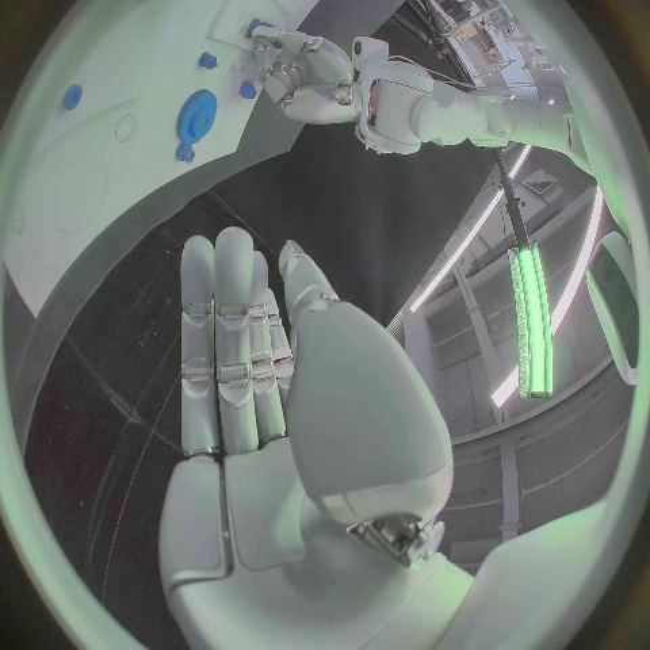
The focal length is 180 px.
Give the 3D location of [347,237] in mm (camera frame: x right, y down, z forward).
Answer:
(175, -427, 1069)

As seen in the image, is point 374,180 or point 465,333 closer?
point 374,180

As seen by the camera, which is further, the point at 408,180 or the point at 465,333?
the point at 465,333

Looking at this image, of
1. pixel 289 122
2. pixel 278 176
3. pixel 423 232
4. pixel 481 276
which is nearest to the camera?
pixel 289 122

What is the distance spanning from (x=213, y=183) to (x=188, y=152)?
0.527ft

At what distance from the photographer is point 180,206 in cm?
24.7

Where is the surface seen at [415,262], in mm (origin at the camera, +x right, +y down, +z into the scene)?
(702, -364, 1197)

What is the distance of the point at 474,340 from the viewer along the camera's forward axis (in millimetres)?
2123

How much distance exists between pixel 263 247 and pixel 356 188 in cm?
58.5

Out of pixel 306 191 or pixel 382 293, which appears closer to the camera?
pixel 306 191

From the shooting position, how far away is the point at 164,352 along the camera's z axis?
0.54m

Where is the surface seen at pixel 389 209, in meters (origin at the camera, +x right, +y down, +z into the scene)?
(0.432, -0.565, 0.989)

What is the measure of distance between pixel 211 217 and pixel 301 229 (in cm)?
49.4

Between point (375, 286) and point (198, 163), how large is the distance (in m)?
1.23

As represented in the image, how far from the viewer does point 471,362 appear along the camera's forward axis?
83.25 inches

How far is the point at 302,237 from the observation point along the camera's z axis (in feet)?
3.37

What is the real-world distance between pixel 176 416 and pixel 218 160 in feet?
2.21

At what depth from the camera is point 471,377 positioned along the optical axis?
2044 mm

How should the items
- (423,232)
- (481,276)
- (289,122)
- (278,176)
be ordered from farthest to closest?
(481,276) > (423,232) > (278,176) > (289,122)

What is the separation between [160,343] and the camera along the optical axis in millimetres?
538

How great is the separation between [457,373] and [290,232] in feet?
9.02

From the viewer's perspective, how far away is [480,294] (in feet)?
7.11

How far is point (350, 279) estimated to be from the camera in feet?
4.03
